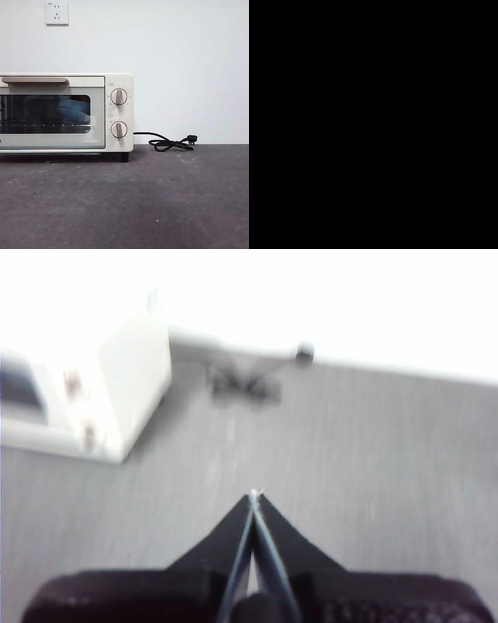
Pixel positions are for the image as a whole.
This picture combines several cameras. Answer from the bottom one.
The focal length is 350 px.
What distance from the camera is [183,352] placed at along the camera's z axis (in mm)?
751

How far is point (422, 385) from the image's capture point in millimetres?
718

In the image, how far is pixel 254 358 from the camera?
753mm

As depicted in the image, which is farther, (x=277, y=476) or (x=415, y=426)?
(x=415, y=426)

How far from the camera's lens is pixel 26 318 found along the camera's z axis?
40.3 centimetres

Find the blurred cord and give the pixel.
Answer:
(248, 381)

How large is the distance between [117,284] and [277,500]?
36.7 cm

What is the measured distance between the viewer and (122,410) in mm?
475

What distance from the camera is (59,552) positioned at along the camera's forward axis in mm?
426

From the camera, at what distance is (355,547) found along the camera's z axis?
0.451 meters

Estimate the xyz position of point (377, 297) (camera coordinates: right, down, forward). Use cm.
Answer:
(22.6, -25.5, 65.1)

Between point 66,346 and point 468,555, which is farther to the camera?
point 468,555

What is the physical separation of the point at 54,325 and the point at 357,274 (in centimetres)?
49.9

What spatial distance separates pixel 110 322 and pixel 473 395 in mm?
674

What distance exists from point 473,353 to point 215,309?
523 millimetres

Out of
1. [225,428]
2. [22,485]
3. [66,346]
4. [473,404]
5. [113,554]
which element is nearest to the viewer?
[66,346]

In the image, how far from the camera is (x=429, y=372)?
737mm

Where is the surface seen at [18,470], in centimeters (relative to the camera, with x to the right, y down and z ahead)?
(-34.3, 5.1, 51.0)
